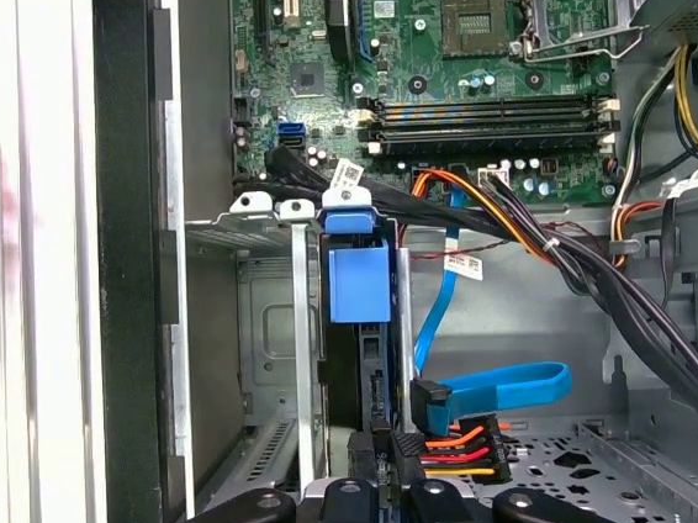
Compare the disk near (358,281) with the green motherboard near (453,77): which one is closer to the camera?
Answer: disk
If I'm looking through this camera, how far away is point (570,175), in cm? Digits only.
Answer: 31
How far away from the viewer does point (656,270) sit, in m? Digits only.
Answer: 0.26
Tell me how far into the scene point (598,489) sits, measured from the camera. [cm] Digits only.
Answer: 24
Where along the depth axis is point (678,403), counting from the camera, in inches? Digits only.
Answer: 10
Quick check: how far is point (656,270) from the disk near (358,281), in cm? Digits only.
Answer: 19
